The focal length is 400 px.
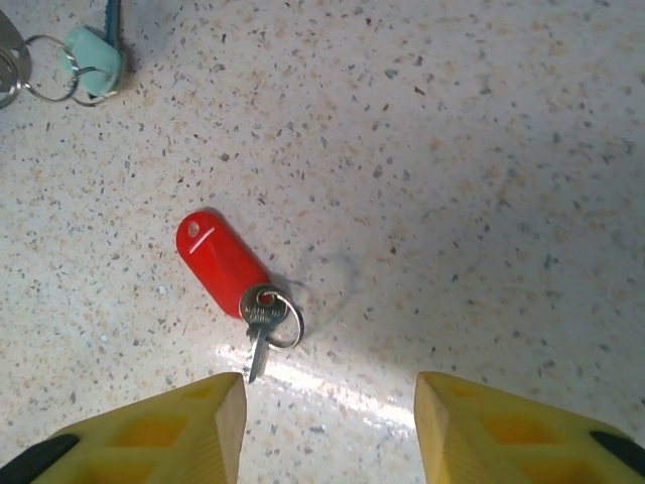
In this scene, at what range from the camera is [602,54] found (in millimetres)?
115

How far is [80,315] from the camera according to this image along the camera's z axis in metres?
0.185

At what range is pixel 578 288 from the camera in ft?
0.383

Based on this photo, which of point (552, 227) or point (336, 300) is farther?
point (336, 300)

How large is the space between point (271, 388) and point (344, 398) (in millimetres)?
29

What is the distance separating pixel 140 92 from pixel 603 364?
20.1cm

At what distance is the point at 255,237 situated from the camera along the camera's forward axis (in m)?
0.153

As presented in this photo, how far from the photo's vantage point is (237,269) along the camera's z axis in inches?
5.87

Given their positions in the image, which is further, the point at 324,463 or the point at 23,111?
the point at 23,111

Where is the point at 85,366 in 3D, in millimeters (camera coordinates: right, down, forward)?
(-112, 57, 184)

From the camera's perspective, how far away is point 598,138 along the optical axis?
115mm

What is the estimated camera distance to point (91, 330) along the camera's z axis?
0.182 meters

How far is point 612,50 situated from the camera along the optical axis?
114mm

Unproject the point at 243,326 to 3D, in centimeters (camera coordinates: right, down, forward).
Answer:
(-3.2, 3.1, 15.5)

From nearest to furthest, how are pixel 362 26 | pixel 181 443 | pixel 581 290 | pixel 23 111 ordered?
pixel 181 443 → pixel 581 290 → pixel 362 26 → pixel 23 111

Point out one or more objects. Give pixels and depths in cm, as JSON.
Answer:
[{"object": "pale green tag", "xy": [93, 58], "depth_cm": 16.3}, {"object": "red tag", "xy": [222, 264], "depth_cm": 15.1}]

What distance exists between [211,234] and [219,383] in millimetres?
80
